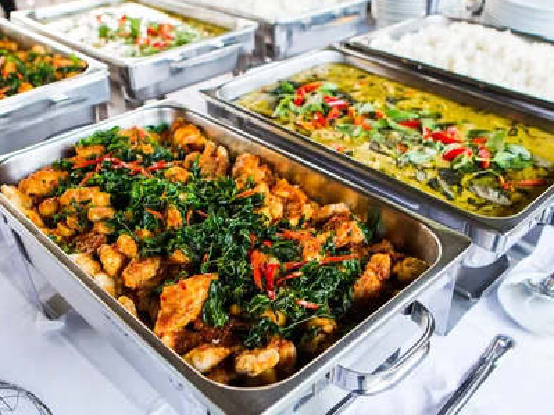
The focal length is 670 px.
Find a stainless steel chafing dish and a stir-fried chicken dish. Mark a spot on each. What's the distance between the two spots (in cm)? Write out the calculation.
Stainless steel chafing dish: at (411, 196), depth ≈ 78.7 cm
Stir-fried chicken dish: at (214, 249), depth ≈ 71.6 cm
Gap across the image ≈ 23.2 cm
Depth gap = 78.7 - 71.6 = 7.1 cm
Straight-line distance = √(gap across the image² + depth gap²) = √(23.2² + 7.1²) = 24.3 cm
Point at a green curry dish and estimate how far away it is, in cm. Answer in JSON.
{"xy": [420, 136], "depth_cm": 98.1}
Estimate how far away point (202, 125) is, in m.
0.934
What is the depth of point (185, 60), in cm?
118.2
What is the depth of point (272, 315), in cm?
64.7
